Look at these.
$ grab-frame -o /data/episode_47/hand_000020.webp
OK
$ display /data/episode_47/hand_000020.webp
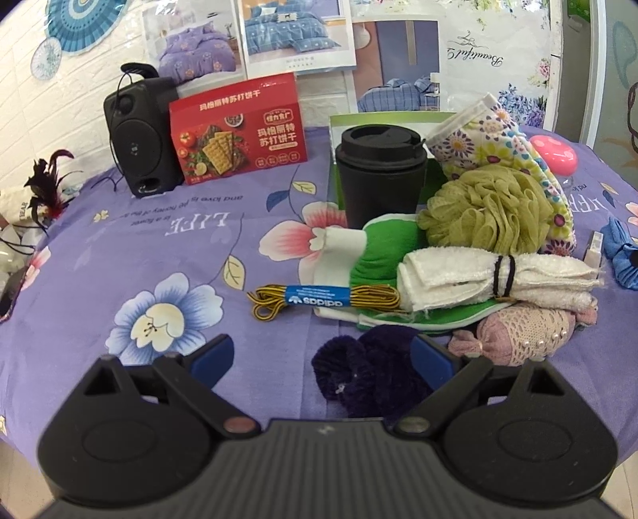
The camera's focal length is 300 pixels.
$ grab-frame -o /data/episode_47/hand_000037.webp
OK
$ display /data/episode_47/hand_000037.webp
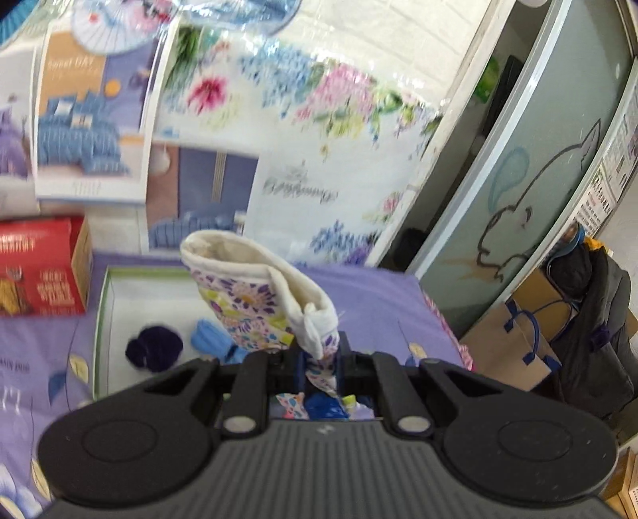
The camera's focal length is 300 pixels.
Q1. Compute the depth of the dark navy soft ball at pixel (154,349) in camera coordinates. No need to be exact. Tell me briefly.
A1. The camera is 34 centimetres from the dark navy soft ball at pixel (154,349).

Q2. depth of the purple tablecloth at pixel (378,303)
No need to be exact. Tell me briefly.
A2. 64 centimetres or so.

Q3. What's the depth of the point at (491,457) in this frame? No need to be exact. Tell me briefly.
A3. 4 centimetres or so.

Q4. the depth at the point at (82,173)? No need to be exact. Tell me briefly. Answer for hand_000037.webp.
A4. Roughly 31 centimetres.

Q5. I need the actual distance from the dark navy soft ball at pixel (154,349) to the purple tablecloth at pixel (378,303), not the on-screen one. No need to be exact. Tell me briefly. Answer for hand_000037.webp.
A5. ~46 centimetres

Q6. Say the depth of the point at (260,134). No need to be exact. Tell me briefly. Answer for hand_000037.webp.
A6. The point at (260,134) sits about 40 centimetres away.

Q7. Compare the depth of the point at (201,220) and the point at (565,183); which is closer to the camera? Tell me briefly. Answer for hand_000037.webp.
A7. Looks like the point at (201,220).

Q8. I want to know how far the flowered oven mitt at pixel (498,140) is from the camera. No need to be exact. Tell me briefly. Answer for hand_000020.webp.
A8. 23 centimetres or so.

